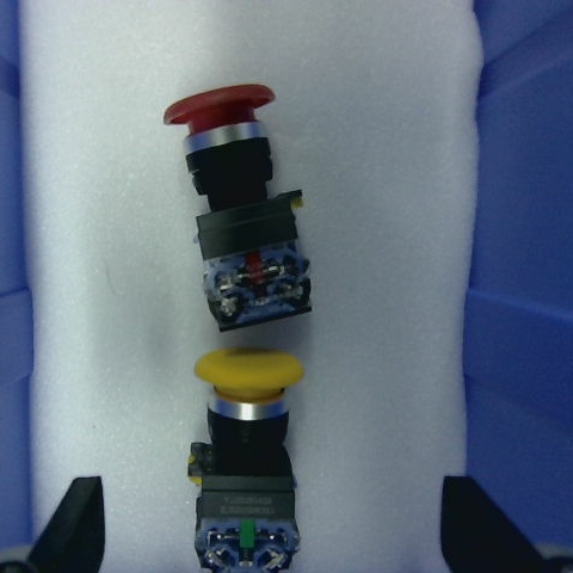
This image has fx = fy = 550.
Looking through the camera, the yellow button at pixel (244, 373) is about 19 cm away.
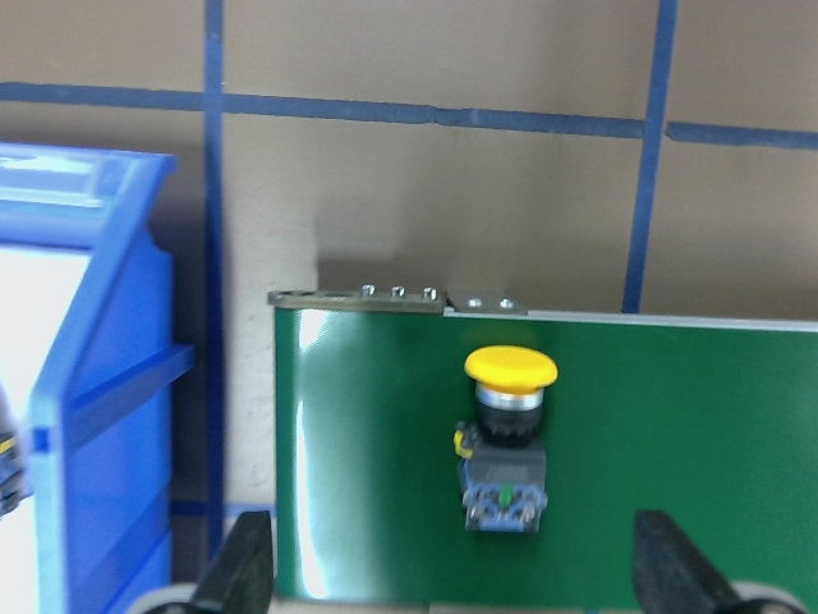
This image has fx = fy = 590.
Looking through the camera, the yellow button at pixel (513, 370) is about 27 cm away.
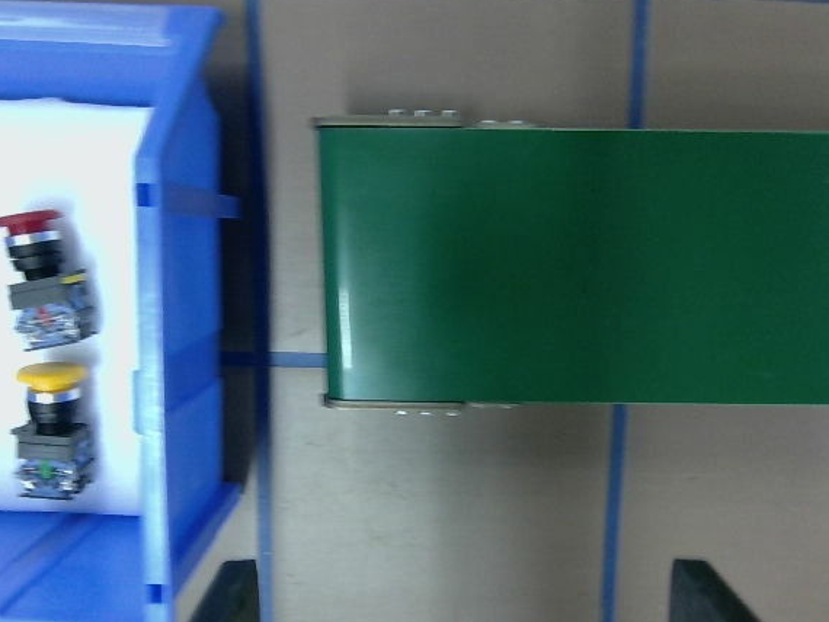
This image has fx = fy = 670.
Looking through the camera, the yellow button at pixel (51, 378) is about 39 cm away.
